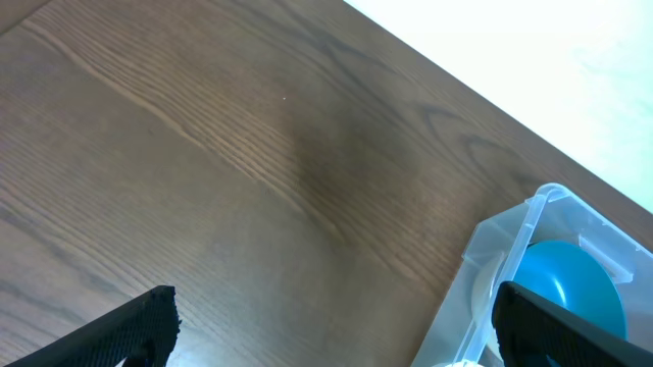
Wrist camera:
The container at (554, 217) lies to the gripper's right.
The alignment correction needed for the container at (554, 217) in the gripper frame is 28 cm right and 15 cm down.
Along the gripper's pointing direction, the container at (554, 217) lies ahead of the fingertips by 28 cm.
